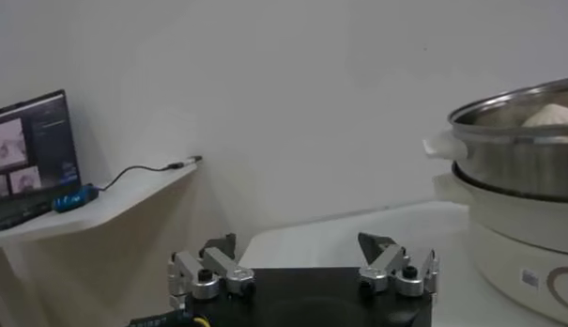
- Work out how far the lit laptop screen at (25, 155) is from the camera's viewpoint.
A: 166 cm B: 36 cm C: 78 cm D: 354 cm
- C
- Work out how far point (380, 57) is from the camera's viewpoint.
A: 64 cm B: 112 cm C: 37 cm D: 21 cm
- A
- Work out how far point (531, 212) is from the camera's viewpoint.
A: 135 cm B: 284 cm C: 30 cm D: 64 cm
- C
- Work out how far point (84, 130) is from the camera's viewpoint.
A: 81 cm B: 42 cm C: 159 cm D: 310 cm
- A
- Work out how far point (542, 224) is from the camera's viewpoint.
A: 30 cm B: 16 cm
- A
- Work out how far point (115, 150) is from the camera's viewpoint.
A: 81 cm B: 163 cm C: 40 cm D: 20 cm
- A
